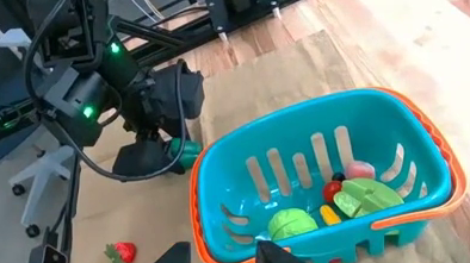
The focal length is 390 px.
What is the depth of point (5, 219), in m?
2.195
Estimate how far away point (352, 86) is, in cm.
54.2
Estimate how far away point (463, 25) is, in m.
0.531
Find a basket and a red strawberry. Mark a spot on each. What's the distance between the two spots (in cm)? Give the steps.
Basket: pixel (261, 173), depth ≈ 47.4 cm
Red strawberry: pixel (121, 251), depth ≈ 50.4 cm
Offset in the image plane ≈ 20.3 cm
Depth offset = 50.4 - 47.4 = 3.0 cm
Distance = √(offset in the image plane² + depth offset²) = √(20.3² + 3.0²) = 20.5 cm
